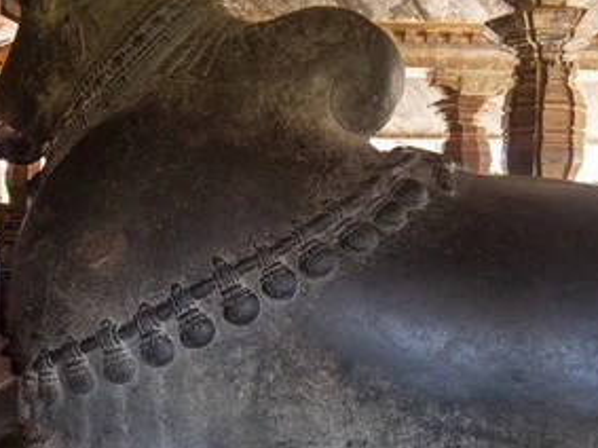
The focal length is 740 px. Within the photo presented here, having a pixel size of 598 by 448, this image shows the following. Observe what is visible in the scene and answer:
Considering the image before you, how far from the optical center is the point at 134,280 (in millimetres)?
1479

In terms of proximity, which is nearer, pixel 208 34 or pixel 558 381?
pixel 558 381

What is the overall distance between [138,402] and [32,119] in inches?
33.8

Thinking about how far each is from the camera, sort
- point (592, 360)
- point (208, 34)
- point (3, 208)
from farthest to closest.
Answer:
1. point (3, 208)
2. point (208, 34)
3. point (592, 360)

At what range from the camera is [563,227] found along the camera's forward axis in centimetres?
156

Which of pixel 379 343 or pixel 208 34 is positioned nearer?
pixel 379 343

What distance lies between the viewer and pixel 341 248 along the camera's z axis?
4.94 ft

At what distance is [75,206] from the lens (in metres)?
1.56

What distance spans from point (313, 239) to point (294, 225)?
0.17 ft

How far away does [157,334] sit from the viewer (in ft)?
4.76

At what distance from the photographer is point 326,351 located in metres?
1.48

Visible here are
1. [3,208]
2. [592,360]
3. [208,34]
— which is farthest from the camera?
[3,208]

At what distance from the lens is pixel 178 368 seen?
148cm

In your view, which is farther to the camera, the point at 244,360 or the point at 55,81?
the point at 55,81

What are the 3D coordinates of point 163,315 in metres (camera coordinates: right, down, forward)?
(-0.27, 0.18, 1.46)

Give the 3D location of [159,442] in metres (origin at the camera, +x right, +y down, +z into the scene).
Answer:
(-0.29, 0.45, 1.51)

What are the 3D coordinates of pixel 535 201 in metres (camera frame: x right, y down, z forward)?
(0.50, -0.05, 1.63)

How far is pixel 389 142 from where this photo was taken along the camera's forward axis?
1405 cm

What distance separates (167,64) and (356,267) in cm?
67

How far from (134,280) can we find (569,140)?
4.60m

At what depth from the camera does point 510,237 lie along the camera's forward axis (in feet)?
5.03

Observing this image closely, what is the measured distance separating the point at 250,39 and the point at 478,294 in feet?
2.49

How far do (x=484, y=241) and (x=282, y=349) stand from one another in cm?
46
